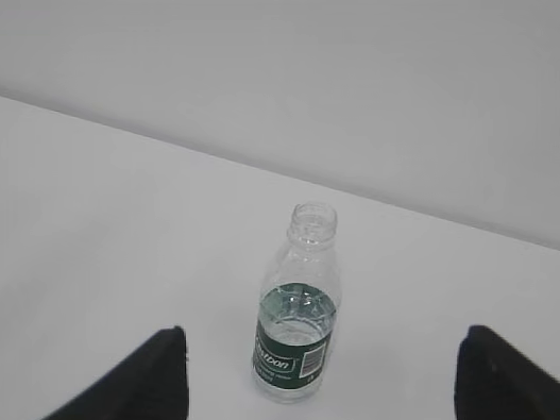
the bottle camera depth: 36.0 cm.
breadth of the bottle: 5.6 cm.
